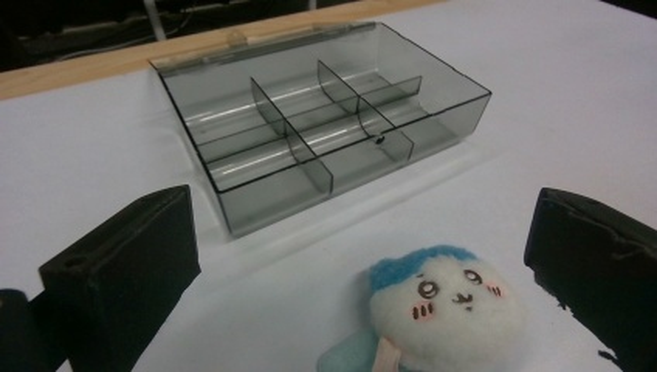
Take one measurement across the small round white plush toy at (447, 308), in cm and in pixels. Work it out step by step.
Physical size ≈ 6.2 cm
Edges: (371, 308), (522, 308)
Size in pixels = 522 - 371 = 151 px
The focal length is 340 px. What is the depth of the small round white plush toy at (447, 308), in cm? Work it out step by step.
Depth = focal length × physical size / size in pixels = 340 × 6.2 / 151 = 14.0 cm
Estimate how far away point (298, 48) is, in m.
0.265
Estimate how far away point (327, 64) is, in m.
0.287
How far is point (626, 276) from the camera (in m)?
0.061
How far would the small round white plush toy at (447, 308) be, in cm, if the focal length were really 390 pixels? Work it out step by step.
Depth = focal length × physical size / size in pixels = 390 × 6.2 / 151 = 16.0 cm
